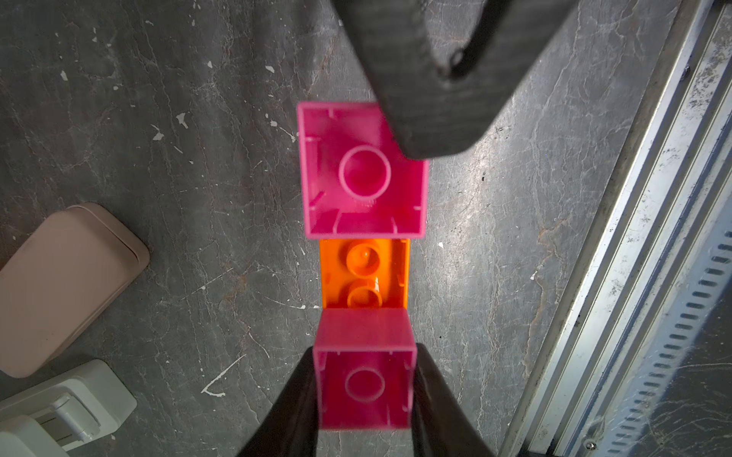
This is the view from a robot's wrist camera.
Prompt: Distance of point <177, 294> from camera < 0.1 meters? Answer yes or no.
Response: no

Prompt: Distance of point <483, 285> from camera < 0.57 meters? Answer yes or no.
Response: yes

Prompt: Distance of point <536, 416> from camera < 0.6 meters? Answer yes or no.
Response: yes

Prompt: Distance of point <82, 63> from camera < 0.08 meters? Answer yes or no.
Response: no

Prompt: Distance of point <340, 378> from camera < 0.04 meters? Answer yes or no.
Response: no

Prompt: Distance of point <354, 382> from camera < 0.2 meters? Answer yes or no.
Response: yes

